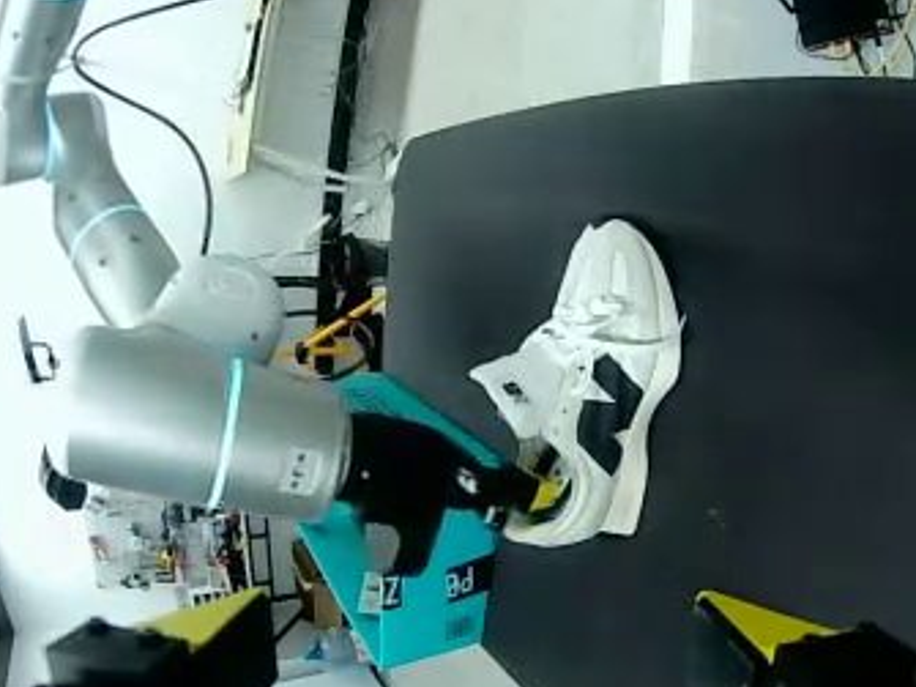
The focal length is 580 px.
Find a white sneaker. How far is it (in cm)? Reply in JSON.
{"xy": [581, 387], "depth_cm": 45.9}
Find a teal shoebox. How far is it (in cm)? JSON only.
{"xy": [422, 617], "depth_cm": 69.4}
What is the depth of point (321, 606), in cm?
333.9
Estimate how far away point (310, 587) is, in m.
3.344
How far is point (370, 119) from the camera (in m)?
2.955
